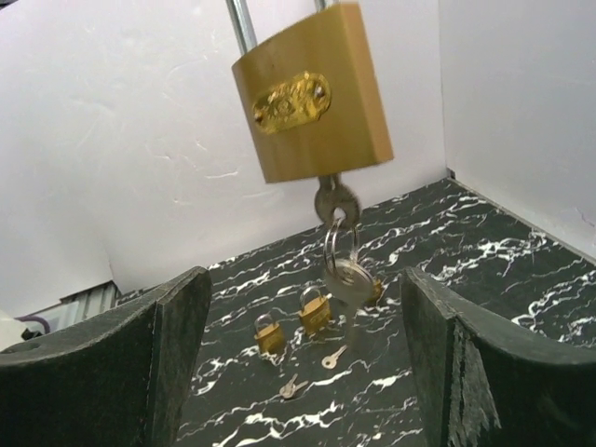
Can you tell how far the padlock near (313, 96) is from the camera, in m? Digits only.
0.12

So how far away from us is the point at (200, 255) in this picture, in m? Digits only.
0.81

What's the distance to the point at (69, 343) from the camera position, in m? Digits only.
0.08

